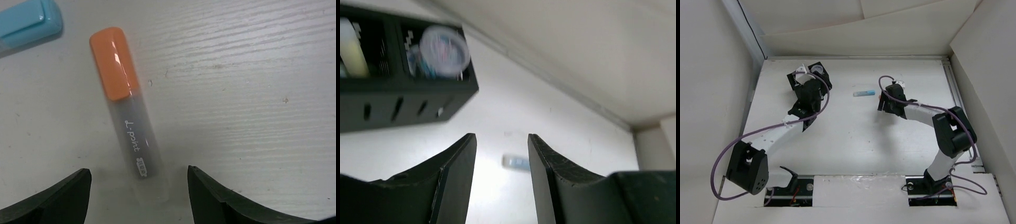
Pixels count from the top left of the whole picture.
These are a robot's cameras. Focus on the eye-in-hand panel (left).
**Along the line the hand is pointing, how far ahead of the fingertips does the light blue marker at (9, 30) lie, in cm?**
Roughly 7.3cm ahead of the tips.

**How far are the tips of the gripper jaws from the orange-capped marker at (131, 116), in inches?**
approx 1.4in

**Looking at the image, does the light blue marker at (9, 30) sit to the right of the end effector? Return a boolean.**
false

